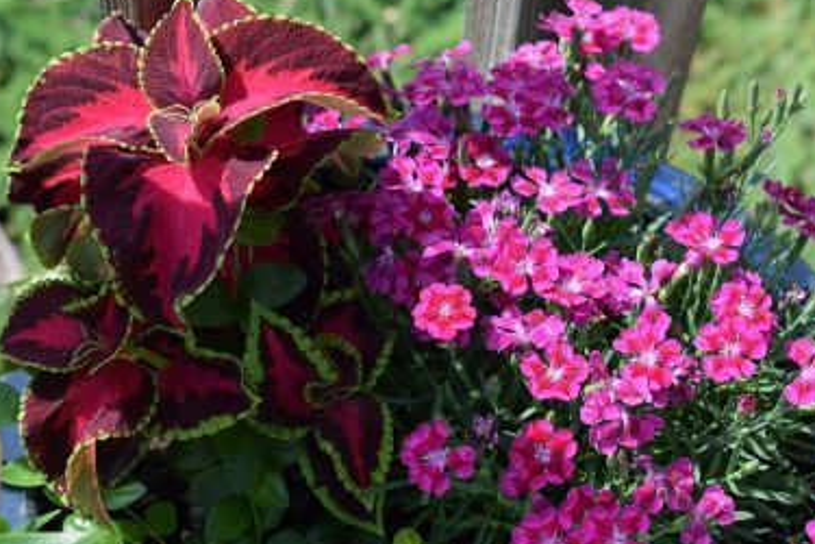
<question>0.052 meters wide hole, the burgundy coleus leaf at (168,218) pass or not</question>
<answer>no</answer>
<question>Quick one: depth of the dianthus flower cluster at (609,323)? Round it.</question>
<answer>It's about 96 centimeters away.</answer>
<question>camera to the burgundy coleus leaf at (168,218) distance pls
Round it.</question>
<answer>Looks like 87 centimeters.</answer>
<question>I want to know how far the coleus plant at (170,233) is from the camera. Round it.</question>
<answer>Estimated at 86 centimeters.</answer>
